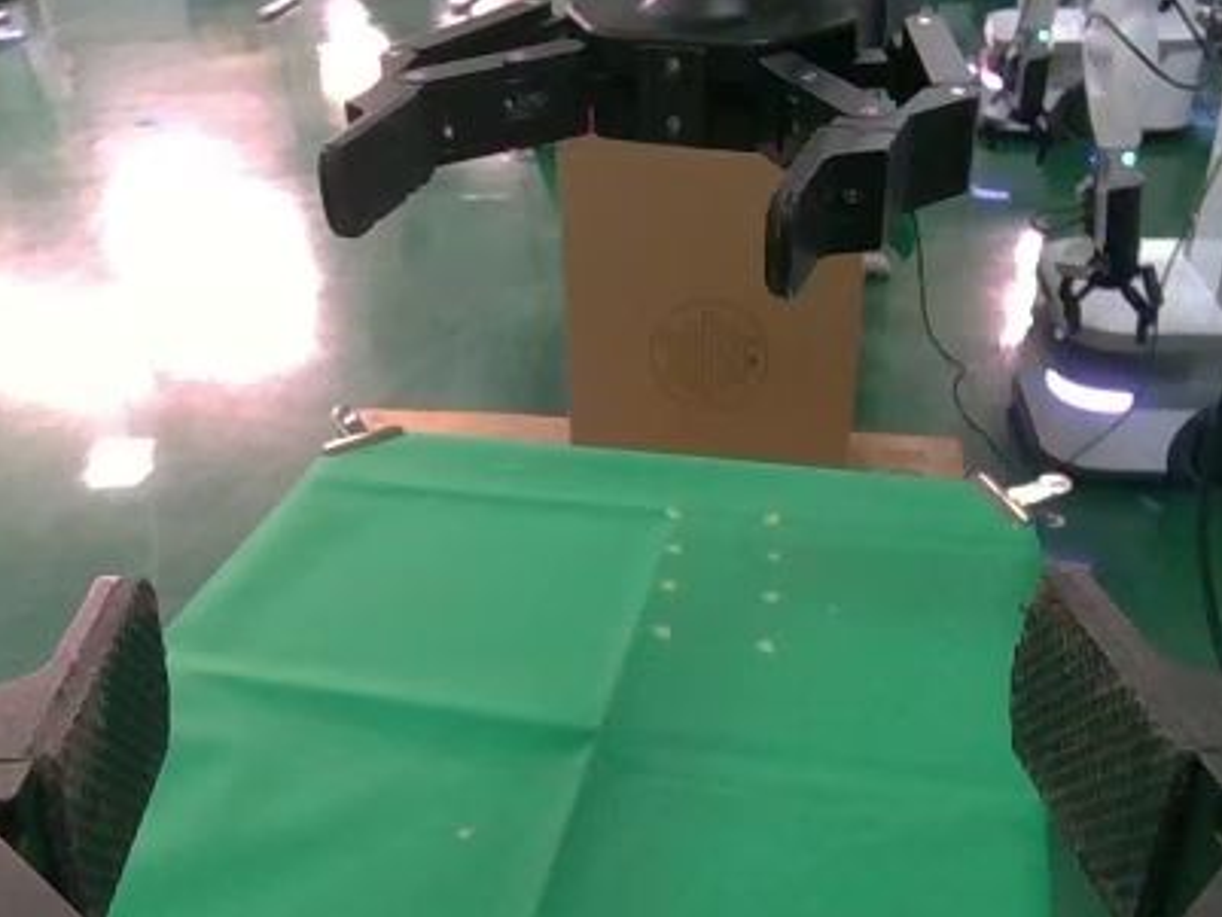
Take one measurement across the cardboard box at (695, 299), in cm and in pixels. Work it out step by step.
Physical span ≈ 46.4 cm
Opposite edges: (566, 289), (860, 314)
Apparent span = √((860 − 566)² + (314 − 289)²) = 295 px
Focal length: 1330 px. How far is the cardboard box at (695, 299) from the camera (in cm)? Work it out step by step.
Distance from the camera = focal length × physical span / apparent span = 1330 × 46.4 / 295 = 209.2 cm
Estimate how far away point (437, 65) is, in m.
0.350
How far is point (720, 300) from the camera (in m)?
2.092
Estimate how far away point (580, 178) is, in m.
2.017
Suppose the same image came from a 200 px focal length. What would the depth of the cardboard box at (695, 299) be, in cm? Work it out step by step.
Distance from the camera = focal length × physical span / apparent span = 200 × 46.4 / 295 = 31.5 cm
